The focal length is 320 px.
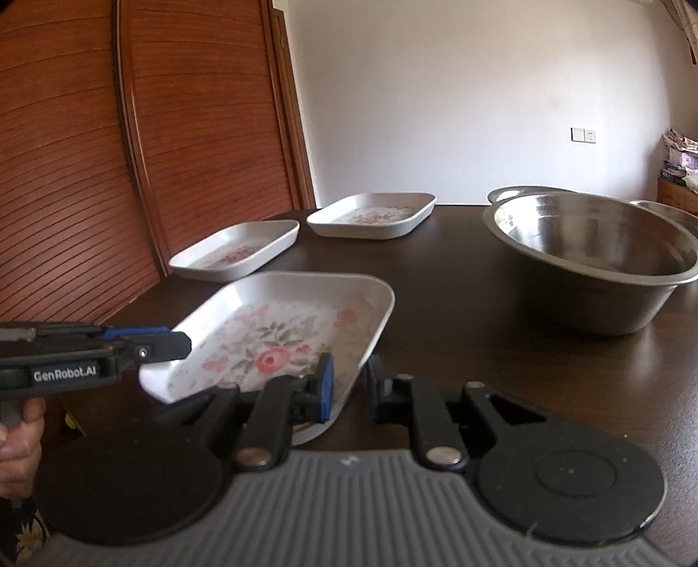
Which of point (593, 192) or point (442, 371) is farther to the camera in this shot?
point (593, 192)

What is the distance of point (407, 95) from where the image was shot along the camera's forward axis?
5.850 feet

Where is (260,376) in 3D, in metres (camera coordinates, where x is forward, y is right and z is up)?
(0.160, -0.048, -0.046)

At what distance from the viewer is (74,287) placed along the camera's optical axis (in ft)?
1.889

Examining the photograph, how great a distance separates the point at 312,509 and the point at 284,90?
1.432 metres

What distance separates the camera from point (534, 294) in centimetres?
19.1

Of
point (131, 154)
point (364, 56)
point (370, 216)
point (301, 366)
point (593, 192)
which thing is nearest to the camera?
point (301, 366)

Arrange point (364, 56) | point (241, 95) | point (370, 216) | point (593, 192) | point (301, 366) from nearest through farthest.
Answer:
1. point (301, 366)
2. point (370, 216)
3. point (241, 95)
4. point (593, 192)
5. point (364, 56)

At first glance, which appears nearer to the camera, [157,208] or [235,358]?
[235,358]

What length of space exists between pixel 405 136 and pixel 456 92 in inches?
17.91

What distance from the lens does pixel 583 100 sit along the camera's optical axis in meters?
1.299

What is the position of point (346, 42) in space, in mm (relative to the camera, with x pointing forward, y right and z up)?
(1730, -40, 1667)

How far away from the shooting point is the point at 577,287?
0.483 feet

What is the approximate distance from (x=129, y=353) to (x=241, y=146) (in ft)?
3.529

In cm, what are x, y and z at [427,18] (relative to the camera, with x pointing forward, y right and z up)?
(144.7, 46.8, 168.3)

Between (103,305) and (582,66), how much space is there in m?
2.480

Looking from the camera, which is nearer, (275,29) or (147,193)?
(147,193)

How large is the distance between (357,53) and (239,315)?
2196mm

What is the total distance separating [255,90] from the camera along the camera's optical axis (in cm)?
102.6

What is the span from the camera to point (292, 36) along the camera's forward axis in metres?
1.832

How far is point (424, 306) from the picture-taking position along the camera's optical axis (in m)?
0.225

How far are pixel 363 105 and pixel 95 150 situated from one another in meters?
1.769

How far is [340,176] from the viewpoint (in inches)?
89.20
